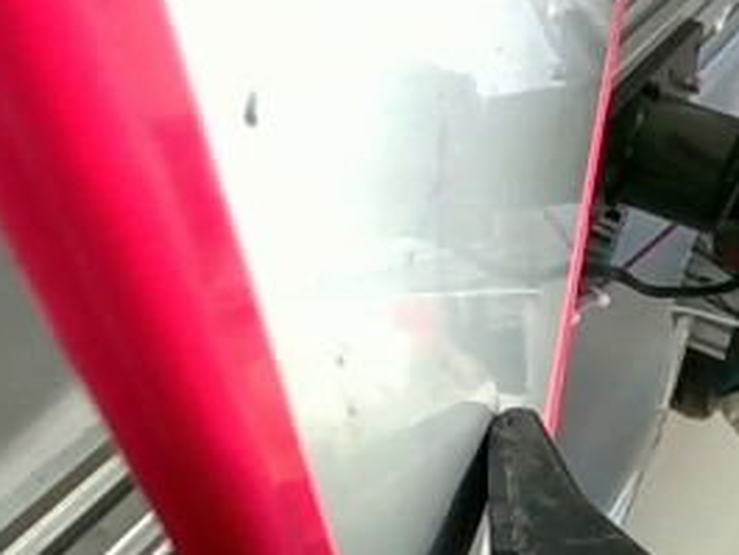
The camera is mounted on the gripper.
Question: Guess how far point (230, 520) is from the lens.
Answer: 0.062 meters

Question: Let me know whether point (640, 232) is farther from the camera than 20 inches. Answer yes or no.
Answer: yes

